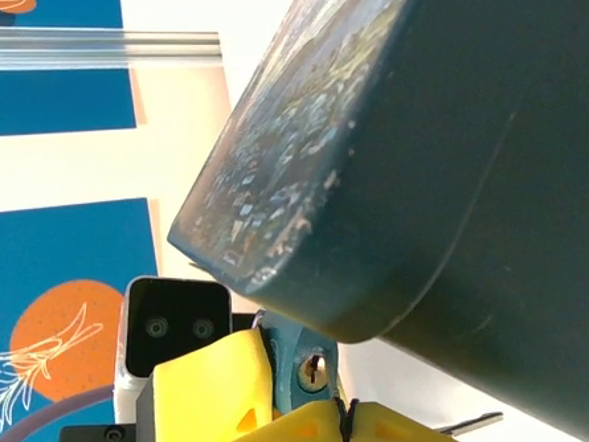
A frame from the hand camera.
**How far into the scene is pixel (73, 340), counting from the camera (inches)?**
About 27.6 inches

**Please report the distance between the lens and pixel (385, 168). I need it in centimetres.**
About 5.9 centimetres

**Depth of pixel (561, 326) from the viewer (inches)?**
About 2.7 inches

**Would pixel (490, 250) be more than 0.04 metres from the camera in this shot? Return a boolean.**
True

